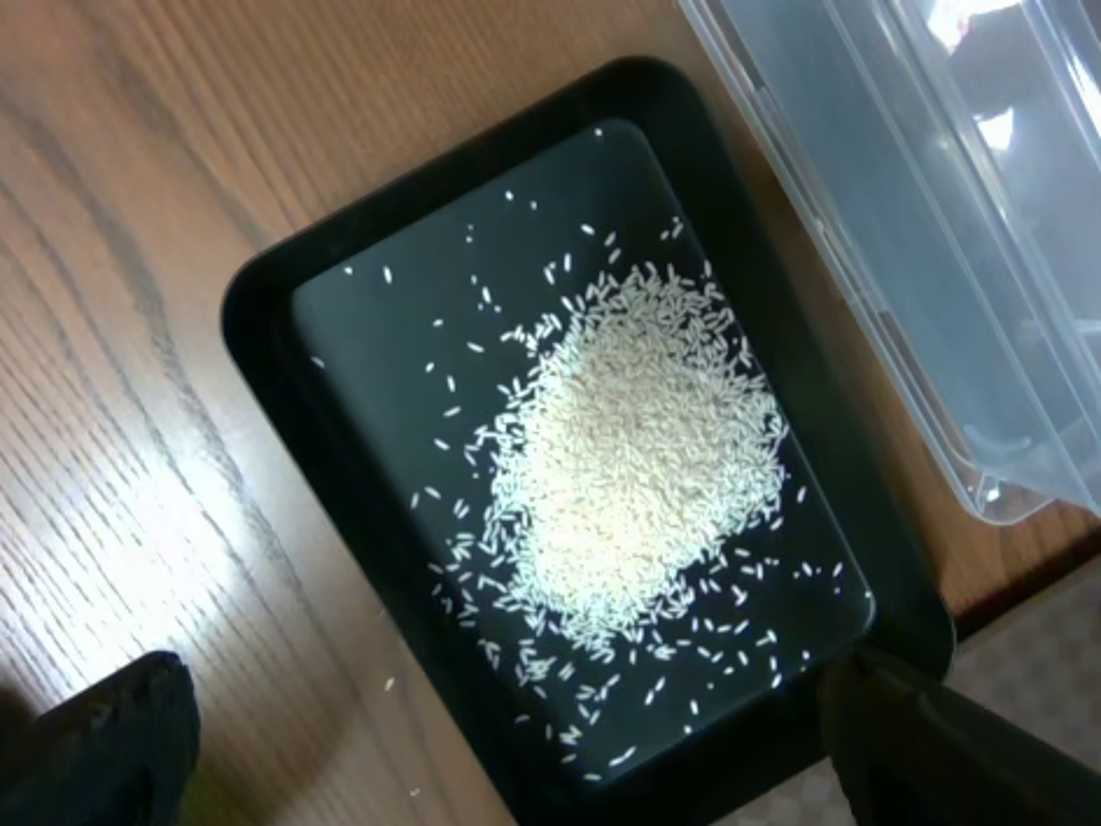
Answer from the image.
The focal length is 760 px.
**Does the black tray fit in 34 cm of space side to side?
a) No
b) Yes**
b

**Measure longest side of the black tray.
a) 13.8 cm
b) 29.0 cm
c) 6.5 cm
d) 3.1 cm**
b

